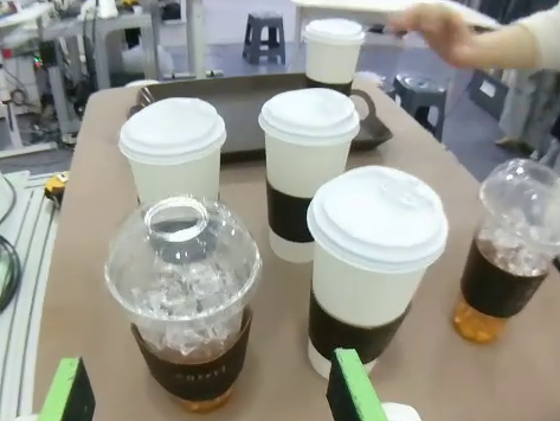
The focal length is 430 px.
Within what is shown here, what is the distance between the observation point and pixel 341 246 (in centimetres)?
24.3

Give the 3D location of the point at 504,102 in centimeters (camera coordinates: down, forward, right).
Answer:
(-77.5, 270.4, 160.2)

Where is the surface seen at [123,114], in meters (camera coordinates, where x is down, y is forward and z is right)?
(-0.174, 0.721, -0.277)

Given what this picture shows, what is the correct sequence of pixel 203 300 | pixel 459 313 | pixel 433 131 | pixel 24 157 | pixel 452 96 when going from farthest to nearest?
pixel 452 96 > pixel 433 131 > pixel 24 157 > pixel 459 313 > pixel 203 300

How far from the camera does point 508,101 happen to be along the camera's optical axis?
8.618 ft

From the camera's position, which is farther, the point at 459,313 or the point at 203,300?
the point at 459,313

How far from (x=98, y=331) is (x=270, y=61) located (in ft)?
11.65

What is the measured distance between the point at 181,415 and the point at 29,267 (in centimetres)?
45.0

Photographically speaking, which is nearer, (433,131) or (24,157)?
(24,157)

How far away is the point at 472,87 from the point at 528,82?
882mm

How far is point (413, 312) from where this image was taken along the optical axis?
0.41m

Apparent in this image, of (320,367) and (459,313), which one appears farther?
(459,313)

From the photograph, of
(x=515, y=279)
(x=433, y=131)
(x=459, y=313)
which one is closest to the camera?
(x=515, y=279)

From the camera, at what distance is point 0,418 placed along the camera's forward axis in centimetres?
40.3

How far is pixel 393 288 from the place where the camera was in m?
0.26

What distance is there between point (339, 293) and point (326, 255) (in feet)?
0.09

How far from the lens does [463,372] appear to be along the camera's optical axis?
0.35 m

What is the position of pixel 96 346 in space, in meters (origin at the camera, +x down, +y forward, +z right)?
(0.123, 0.352, -0.166)

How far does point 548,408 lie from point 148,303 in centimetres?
36.3

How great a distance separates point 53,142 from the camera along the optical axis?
230.7 centimetres

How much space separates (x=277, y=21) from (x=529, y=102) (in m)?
2.12

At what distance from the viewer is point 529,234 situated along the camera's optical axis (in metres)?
0.28

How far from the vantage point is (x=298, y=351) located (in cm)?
36.6
